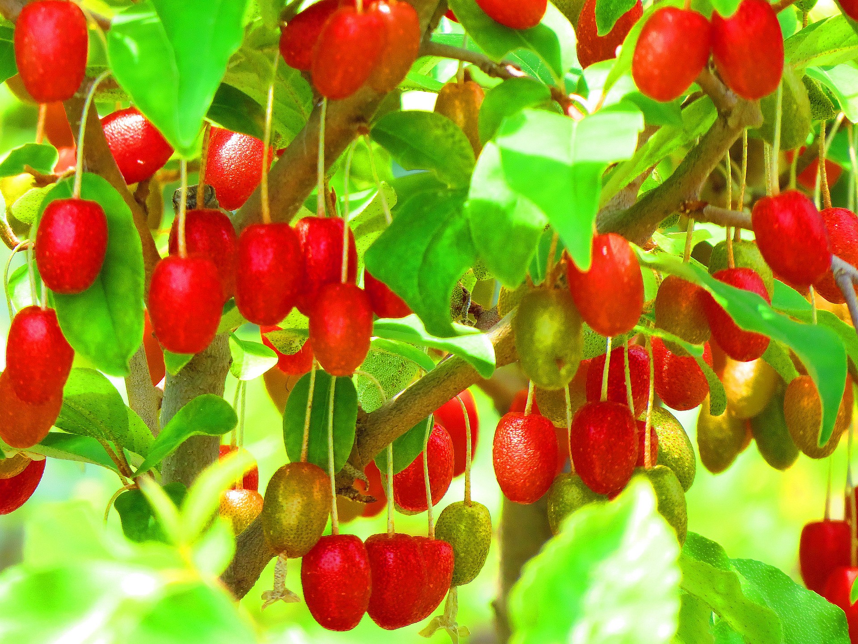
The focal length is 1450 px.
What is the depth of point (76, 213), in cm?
23.6
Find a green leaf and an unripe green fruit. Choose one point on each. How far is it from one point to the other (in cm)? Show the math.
Green leaf: at (111, 291), depth ≈ 24.5 cm
Unripe green fruit: at (548, 336), depth ≈ 24.5 cm
Offset in the image plane ≈ 7.4 cm
Depth offset = 24.5 - 24.5 = 0.0 cm
Straight-line distance = sqrt(offset in the image plane^2 + depth offset^2) = sqrt(7.4^2 + 0.0^2) = 7.4 cm
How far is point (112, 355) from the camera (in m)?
0.242
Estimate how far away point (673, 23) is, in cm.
22.3
